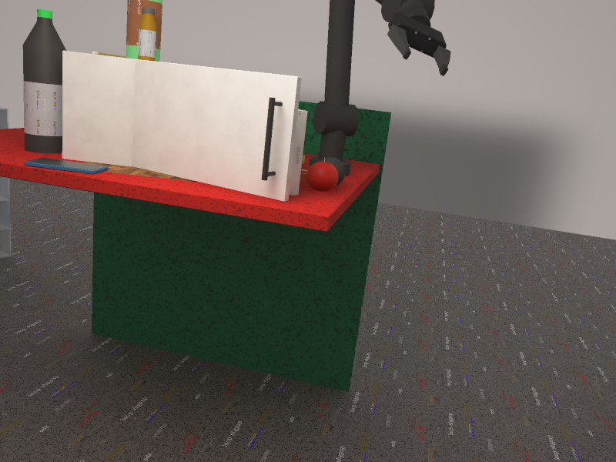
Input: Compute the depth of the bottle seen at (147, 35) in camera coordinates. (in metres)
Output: 1.4
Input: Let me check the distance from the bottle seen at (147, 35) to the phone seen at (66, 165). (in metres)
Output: 0.5
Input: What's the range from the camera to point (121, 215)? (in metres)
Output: 2.1
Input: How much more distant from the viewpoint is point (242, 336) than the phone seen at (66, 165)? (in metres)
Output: 1.0
